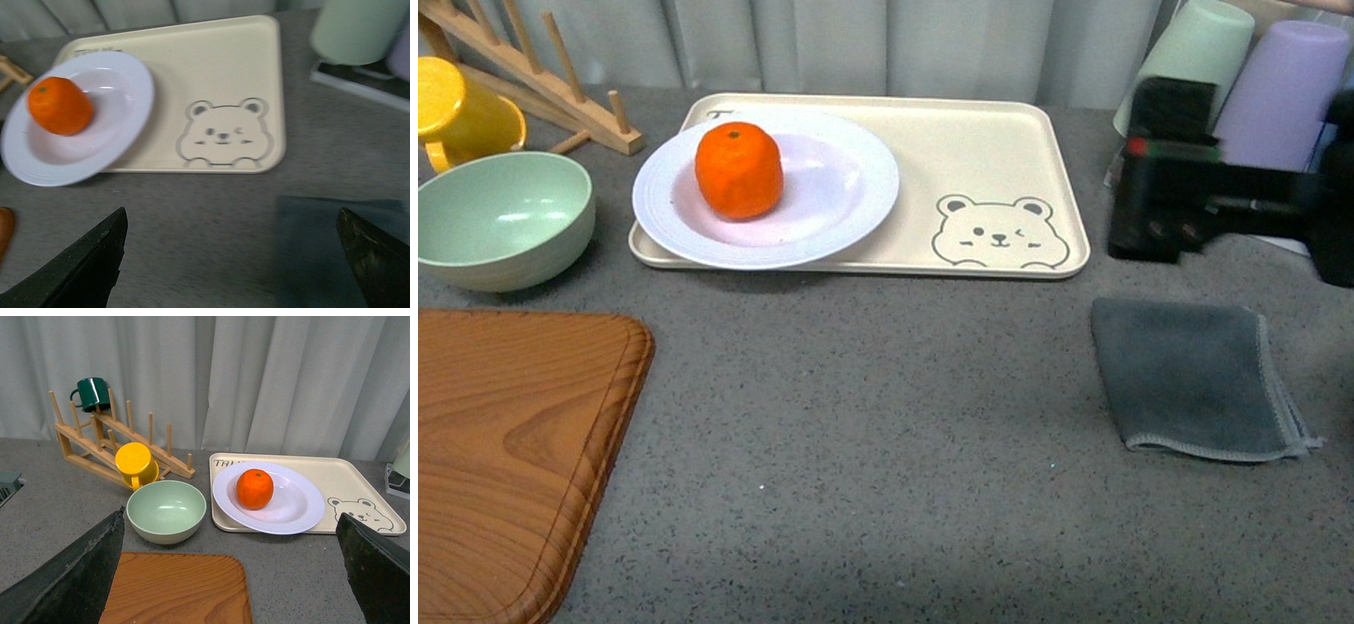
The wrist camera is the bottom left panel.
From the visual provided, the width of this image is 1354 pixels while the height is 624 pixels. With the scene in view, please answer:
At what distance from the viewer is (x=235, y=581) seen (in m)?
0.38

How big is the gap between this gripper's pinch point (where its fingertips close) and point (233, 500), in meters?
0.43

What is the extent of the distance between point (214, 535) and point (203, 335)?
1.461 ft

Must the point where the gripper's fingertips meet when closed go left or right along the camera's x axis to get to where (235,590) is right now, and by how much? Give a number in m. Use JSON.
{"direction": "right", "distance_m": 0.033}

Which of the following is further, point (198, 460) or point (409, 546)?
point (198, 460)

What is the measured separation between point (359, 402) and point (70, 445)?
757mm

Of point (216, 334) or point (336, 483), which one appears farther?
point (336, 483)

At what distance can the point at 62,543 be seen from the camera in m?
0.43

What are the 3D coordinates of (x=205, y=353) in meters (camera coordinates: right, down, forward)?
(0.002, -0.285, 0.604)

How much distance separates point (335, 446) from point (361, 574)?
2.357 ft

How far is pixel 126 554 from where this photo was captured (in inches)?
15.95

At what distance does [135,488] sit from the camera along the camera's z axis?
47.6cm

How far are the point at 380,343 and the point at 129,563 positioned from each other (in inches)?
28.22

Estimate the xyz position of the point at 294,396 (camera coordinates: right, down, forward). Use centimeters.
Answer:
(22.8, -19.5, 64.7)

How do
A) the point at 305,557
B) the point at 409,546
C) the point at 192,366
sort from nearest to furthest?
the point at 305,557 → the point at 409,546 → the point at 192,366

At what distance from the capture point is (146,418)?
2.232ft

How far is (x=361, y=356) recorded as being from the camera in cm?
58.9

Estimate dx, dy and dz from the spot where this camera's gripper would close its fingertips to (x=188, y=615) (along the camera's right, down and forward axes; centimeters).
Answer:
(-3.1, 16.7, 23.1)

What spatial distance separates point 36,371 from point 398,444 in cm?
100.0

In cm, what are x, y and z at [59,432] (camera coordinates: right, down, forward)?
(-33.7, -9.5, 59.0)

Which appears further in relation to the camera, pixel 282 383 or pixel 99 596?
pixel 282 383

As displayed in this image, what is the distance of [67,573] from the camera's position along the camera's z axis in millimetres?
66

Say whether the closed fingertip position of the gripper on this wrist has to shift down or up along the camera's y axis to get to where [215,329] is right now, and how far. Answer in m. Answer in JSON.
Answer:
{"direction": "up", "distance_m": 0.338}

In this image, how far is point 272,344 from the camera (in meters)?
0.56

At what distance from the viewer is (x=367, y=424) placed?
69.2 cm

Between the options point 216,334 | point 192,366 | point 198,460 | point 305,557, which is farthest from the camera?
point 198,460

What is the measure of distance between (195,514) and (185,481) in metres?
0.15
